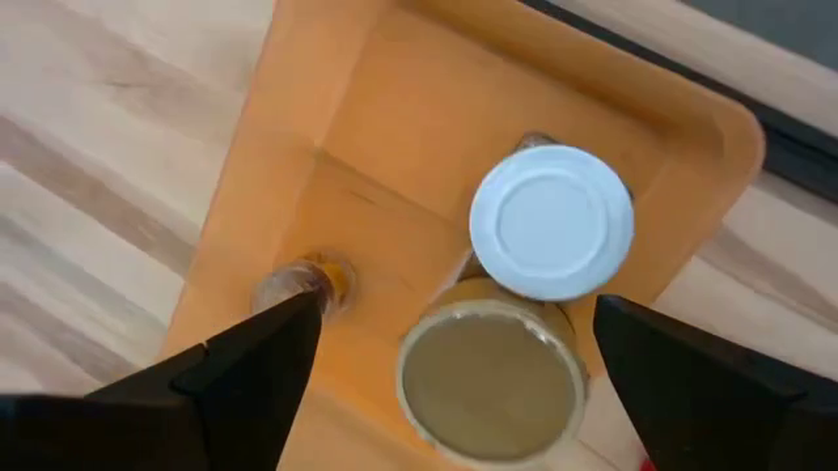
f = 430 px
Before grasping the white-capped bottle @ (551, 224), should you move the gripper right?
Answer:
Yep.
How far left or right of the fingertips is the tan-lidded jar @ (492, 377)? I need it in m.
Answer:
Right: 0.012 meters.
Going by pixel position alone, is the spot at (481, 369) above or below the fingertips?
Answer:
Below.
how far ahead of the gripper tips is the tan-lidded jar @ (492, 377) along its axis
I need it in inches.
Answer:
Around 0.4 inches.
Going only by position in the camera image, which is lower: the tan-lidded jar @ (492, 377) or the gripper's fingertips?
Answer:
The tan-lidded jar @ (492, 377).
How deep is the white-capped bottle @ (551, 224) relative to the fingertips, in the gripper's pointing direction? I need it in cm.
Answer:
Around 1.7 centimeters.
